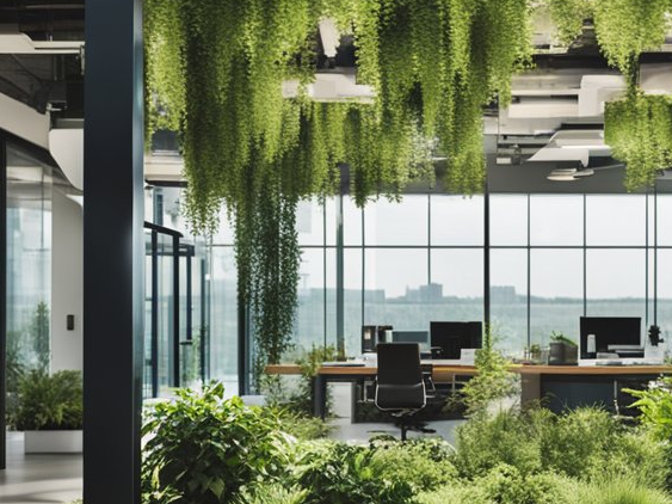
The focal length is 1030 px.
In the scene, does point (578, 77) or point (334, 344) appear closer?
point (578, 77)

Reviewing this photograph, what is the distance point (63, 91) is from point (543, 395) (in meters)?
5.56

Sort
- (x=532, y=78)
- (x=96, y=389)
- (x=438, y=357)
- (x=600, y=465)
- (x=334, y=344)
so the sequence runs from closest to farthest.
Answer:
(x=96, y=389) → (x=600, y=465) → (x=532, y=78) → (x=438, y=357) → (x=334, y=344)

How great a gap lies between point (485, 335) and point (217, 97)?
21.9ft

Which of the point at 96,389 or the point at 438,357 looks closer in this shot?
the point at 96,389

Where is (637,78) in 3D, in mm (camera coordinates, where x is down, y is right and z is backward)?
(-1453, 2527, -8461)

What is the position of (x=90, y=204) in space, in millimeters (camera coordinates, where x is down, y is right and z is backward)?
(-214, -1102, -4766)

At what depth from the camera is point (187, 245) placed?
1821 centimetres

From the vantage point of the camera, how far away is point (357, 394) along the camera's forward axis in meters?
13.2

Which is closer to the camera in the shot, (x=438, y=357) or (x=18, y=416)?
(x=18, y=416)

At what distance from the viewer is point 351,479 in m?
4.92

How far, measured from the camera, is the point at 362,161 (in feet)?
28.0

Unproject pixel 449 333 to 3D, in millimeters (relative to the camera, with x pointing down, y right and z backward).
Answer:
(979, 1367, -12347)

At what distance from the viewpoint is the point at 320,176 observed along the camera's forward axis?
336 inches

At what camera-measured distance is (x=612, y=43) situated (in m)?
5.73

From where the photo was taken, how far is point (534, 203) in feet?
62.3

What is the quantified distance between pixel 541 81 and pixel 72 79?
4.32 metres

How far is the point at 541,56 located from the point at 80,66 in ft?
14.5

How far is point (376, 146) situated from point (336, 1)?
9.76 ft

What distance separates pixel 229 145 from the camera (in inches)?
259

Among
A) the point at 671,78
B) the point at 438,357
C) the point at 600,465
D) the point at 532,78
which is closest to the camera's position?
the point at 600,465

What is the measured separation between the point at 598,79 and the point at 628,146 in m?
0.85

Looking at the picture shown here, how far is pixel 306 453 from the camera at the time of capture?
575 cm
